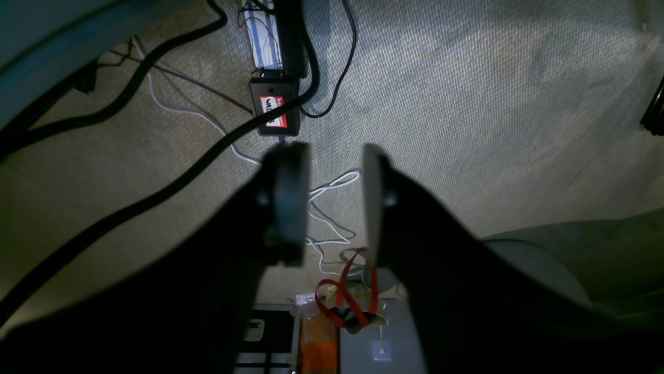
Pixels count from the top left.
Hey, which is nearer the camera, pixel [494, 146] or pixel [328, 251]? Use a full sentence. Pixel [494, 146] and pixel [328, 251] differ in depth, and the closer of them is pixel [494, 146].
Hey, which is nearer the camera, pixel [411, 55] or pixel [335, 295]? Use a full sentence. Pixel [411, 55] and pixel [335, 295] differ in depth, and the closer of them is pixel [411, 55].
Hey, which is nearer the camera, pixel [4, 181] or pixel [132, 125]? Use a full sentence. Pixel [4, 181] and pixel [132, 125] differ in depth, and the closer of them is pixel [132, 125].
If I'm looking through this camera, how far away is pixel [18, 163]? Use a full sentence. The distance between the camera and pixel [18, 163] comes out to 770 mm.
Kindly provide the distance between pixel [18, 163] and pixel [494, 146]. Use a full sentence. Measured in 3D, the distance from pixel [18, 163] to pixel [494, 146] is 1304 mm.
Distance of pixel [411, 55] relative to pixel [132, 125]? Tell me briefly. The 3D distance between pixel [132, 125] and pixel [411, 55] comes to 672 mm.
